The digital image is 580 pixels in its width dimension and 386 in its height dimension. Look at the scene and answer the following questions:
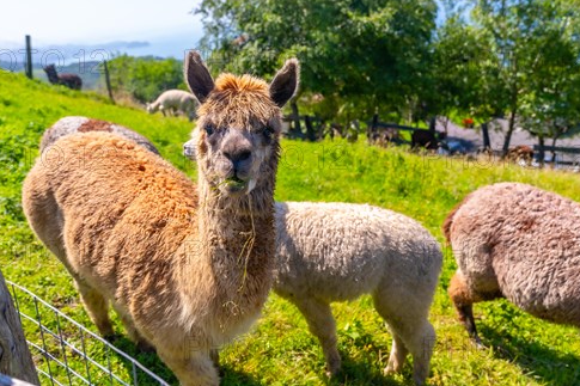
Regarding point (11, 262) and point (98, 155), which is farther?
point (11, 262)

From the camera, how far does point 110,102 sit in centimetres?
1969

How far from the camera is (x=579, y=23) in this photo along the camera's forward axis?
1860 cm

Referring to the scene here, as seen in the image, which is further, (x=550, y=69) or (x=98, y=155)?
(x=550, y=69)

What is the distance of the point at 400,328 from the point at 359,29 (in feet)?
52.5

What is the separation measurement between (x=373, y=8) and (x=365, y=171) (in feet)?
43.9

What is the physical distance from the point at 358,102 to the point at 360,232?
1754cm

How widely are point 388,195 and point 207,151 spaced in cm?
550

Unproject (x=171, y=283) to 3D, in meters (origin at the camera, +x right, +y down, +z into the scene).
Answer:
(-0.73, 0.56, 3.15)

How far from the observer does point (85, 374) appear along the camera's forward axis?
3.94 meters

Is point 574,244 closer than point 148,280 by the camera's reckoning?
No

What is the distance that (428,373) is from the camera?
13.9 ft

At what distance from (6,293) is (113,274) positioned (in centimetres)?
154

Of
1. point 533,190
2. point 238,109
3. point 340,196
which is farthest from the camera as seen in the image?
point 340,196

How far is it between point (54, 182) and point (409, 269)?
114 inches

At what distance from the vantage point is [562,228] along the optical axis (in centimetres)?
430

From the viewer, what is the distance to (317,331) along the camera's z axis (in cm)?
407

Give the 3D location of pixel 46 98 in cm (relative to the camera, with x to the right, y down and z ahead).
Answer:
(-605, -235, 1270)

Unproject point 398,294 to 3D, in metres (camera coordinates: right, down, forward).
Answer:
(0.85, 0.80, 3.95)

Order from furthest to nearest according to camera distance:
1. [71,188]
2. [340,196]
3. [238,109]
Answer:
1. [340,196]
2. [71,188]
3. [238,109]

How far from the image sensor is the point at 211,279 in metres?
2.86

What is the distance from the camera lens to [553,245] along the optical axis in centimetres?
423

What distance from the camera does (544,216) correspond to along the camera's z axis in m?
4.44
